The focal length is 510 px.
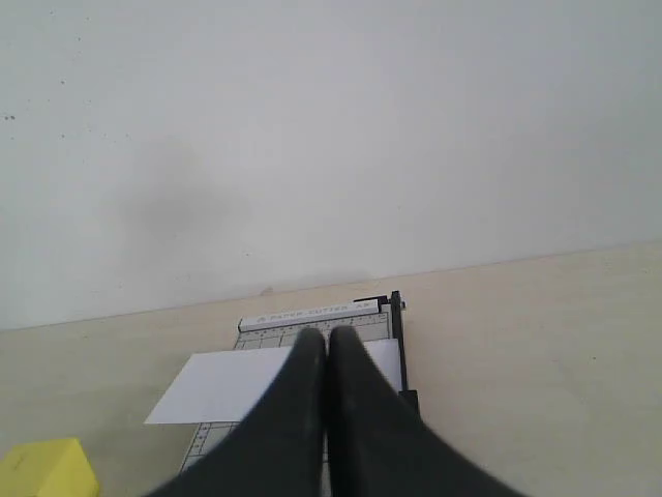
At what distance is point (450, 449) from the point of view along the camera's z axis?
0.233ft

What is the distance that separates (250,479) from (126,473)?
489mm

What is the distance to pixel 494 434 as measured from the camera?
0.417m

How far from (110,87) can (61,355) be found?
0.378 metres

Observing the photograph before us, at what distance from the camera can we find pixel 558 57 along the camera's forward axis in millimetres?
573

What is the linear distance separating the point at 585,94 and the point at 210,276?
0.543 meters

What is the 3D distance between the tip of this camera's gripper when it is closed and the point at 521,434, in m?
0.355

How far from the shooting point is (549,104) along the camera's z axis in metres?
0.594

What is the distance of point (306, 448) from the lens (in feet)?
0.229

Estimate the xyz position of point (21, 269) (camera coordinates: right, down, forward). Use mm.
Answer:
(-474, 66, 792)

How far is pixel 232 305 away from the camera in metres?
0.741

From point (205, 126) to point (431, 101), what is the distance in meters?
0.288

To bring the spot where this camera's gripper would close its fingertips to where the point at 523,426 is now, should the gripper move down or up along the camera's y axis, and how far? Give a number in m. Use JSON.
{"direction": "down", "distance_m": 0.130}

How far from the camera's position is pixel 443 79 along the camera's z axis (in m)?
0.599

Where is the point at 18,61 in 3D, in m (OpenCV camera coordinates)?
(-0.401, -0.213, 0.663)

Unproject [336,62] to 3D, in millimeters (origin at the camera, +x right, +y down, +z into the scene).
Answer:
(9, -195, 607)

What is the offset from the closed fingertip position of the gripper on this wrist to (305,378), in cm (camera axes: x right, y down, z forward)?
(-0.4, -0.5, -2.9)

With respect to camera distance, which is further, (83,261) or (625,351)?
(83,261)

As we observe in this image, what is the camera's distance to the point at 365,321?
55.0 cm

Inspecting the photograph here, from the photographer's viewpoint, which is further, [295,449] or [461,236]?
[461,236]

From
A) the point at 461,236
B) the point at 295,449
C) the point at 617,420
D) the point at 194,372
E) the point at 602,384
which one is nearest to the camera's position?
the point at 295,449

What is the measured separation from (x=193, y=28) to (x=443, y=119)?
319mm

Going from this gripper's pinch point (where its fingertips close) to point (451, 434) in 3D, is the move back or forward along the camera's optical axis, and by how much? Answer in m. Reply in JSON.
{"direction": "forward", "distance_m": 0.307}

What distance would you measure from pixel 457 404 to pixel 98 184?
552mm

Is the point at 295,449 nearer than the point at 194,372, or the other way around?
the point at 295,449

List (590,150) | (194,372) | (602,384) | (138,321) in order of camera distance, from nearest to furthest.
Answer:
1. (602,384)
2. (194,372)
3. (590,150)
4. (138,321)

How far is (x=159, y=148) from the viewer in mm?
682
